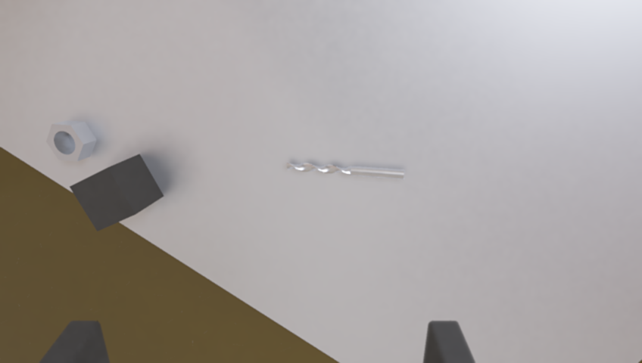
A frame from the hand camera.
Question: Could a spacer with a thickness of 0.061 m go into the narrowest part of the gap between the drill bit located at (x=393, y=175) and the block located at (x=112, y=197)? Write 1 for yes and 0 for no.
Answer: 1

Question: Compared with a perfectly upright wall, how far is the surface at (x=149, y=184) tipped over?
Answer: About 0 deg.

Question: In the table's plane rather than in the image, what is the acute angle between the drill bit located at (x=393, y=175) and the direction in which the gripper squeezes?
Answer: About 1 deg.

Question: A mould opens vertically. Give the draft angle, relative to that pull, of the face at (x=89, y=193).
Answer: About 90 deg.

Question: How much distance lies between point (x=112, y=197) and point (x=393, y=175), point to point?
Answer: About 0.226 m.

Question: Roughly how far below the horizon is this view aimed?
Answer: About 68 deg.

